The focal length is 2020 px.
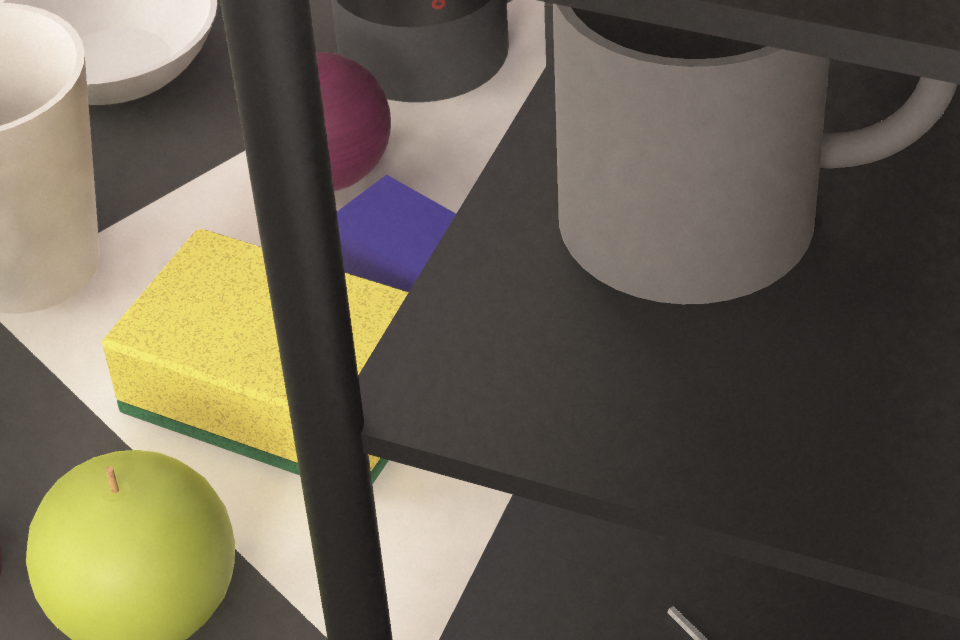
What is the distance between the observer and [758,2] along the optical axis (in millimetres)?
382

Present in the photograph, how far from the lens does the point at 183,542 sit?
63.7 centimetres

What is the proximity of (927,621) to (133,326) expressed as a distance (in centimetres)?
29.5

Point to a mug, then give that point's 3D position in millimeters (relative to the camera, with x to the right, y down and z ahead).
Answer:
[699, 154], at (55, -42, 508)

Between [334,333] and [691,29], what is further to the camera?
[334,333]

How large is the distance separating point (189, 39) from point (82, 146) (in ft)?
0.497

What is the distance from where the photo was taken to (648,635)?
2.157ft

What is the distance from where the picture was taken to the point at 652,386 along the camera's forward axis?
52.5 cm

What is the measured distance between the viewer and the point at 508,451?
20.12 inches

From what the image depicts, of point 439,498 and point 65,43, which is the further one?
point 65,43

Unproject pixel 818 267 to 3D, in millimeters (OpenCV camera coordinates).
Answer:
(93, -14, 553)

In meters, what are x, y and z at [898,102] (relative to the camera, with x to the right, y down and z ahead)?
(0.125, -0.065, 0.602)

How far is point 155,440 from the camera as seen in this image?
0.739m

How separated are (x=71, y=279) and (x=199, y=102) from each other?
0.126 meters

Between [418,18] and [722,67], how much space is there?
0.367 m

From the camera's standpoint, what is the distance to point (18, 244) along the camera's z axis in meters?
0.760

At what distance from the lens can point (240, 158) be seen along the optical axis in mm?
851
